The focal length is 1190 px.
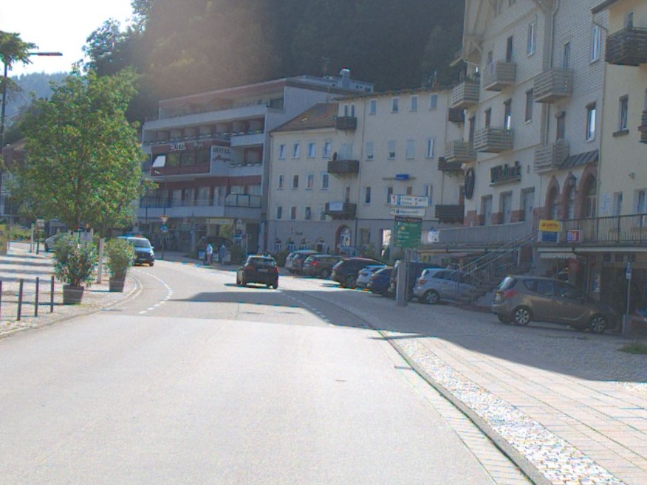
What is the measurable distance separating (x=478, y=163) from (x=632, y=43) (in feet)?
85.6

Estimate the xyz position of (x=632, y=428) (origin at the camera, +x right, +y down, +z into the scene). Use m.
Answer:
(3.25, 1.87, 12.36)

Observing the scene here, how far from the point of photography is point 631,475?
945 centimetres

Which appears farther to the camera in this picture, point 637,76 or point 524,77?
point 524,77

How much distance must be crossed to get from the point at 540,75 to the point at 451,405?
1696 inches

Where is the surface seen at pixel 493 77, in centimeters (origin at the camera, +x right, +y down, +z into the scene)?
(896, -829, 6265)

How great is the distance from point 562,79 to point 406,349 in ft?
104

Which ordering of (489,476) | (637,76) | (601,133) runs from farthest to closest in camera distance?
1. (601,133)
2. (637,76)
3. (489,476)

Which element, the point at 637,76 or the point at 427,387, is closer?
the point at 427,387

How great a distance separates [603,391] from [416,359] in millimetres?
6550

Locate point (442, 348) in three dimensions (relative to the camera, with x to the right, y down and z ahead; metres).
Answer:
(2.64, 2.24, 26.39)

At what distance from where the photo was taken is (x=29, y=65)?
28.8 meters

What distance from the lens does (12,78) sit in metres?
29.8

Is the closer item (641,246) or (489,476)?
(489,476)

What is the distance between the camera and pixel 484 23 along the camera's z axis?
227 ft

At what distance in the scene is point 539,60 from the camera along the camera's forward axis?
5788cm

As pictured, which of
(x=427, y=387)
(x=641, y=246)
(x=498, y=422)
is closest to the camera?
(x=498, y=422)

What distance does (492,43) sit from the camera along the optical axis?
2652 inches

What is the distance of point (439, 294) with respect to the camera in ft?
171

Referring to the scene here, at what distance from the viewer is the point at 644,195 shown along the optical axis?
1752 inches

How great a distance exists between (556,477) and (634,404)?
20.0 ft

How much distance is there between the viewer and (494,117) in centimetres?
6604

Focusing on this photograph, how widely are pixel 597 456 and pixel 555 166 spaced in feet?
147
